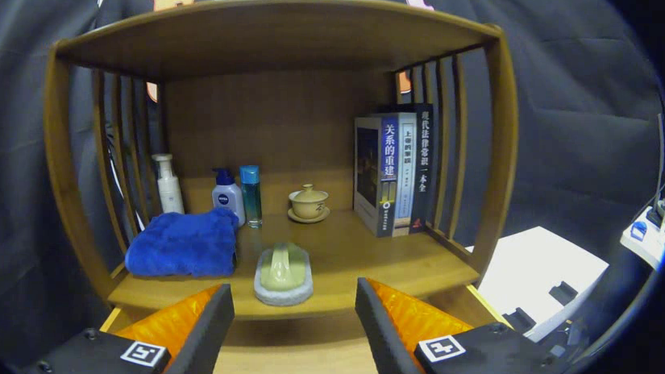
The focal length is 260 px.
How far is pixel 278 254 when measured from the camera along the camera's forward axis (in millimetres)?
318

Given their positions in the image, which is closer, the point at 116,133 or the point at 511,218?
the point at 116,133

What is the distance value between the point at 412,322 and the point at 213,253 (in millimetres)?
303

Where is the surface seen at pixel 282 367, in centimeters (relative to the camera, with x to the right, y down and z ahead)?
(-5.8, 29.2, 28.4)

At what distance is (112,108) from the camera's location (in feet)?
0.926

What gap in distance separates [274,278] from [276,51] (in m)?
0.389

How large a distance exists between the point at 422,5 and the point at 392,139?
1.005m

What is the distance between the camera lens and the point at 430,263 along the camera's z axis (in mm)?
385

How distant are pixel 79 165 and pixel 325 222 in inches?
38.25

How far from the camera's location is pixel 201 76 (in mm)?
473

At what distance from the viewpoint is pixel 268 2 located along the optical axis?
19.3 centimetres

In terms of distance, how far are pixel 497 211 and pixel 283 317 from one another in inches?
12.33

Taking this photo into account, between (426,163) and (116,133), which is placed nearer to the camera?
(116,133)

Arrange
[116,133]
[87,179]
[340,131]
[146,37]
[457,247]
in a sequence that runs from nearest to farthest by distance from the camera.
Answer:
1. [146,37]
2. [116,133]
3. [457,247]
4. [340,131]
5. [87,179]

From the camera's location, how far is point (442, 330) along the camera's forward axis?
0.087 meters

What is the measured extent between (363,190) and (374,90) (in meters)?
0.271

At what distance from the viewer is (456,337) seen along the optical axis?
0.074 meters

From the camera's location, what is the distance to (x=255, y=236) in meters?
0.488

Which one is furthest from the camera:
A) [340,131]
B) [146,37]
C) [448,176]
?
[340,131]

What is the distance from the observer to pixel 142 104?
379mm

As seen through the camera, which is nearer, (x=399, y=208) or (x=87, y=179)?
(x=399, y=208)

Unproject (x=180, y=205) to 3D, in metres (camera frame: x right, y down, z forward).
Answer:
(-0.313, 0.045, 0.484)

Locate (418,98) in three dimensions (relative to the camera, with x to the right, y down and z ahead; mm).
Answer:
(179, -200, 487)
